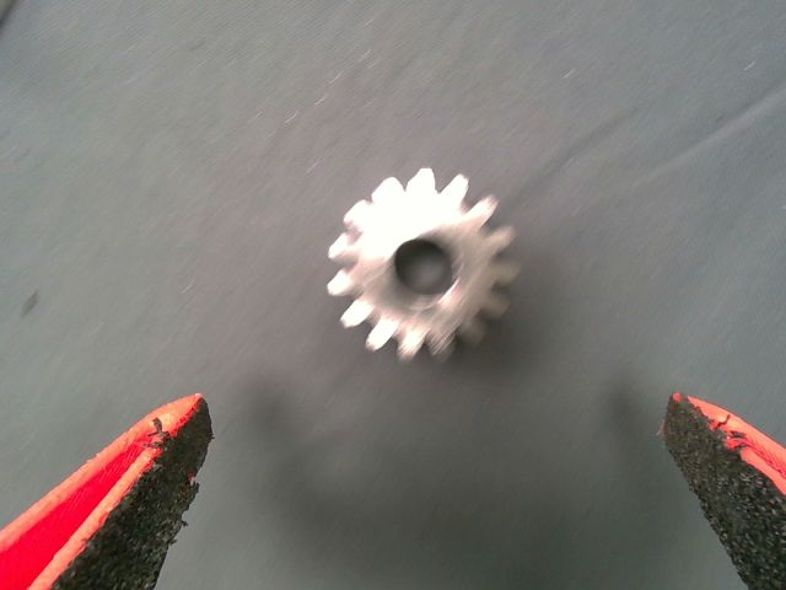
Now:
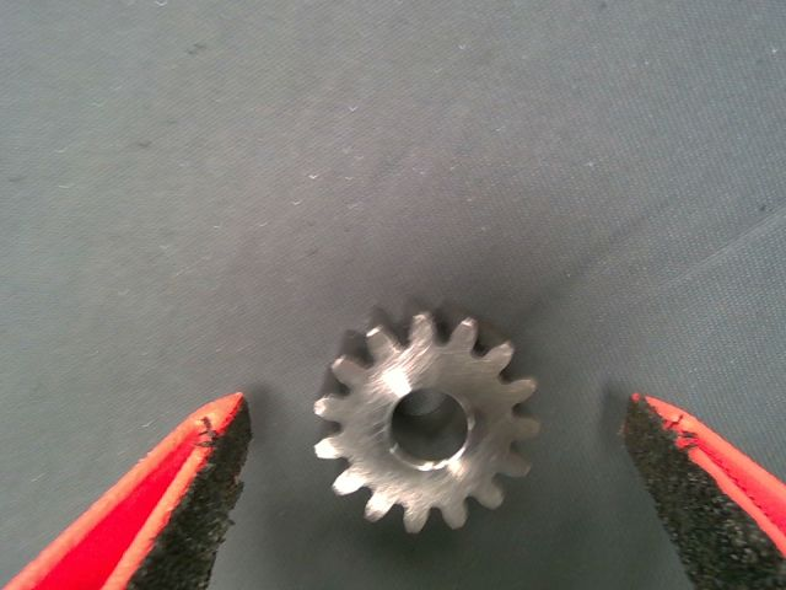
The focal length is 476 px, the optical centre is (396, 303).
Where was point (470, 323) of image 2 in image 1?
[460, 185]
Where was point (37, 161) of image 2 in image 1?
[109, 58]
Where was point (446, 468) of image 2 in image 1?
[438, 306]
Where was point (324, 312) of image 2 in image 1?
[340, 195]
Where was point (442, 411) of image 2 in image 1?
[437, 279]
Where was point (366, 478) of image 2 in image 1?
[370, 313]
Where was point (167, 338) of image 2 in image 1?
[208, 213]
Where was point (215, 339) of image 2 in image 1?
[248, 215]
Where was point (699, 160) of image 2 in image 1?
[664, 74]
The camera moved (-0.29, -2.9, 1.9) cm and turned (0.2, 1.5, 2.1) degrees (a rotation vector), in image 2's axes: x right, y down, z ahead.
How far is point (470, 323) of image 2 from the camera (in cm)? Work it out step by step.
In image 1: (460, 185)
Lens distortion: small
Without the rotation = (460, 185) rotated by (-0.2, -1.5, -2.1) degrees = (443, 185)
Parallax in y = 185 - 323 = -138 px
Pixels from centre = 185 - 303 = -118 px
Depth = (focal length * move down - pixels from centre * move ahead) / parallax = (476 * (-2.9) - (-118) * 1.9) / (-138) = (-1380.4 - (-224.2)) / (-138) = -1156.2 / (-138) = 8.4 cm
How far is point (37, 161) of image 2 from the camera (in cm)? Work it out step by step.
In image 1: (109, 58)
Lens distortion: small
Without the rotation = (109, 58) rotated by (-0.2, -1.5, -2.1) degrees = (83, 67)
Parallax in y = 67 - 161 = -94 px
Pixels from centre = 67 - 303 = -236 px
Depth = (focal length * move down - pixels from centre * move ahead) / parallax = (476 * (-2.9) - (-236) * 1.9) / (-94) = (-1380.4 - (-448.4)) / (-94) = -932 / (-94) = 9.9 cm
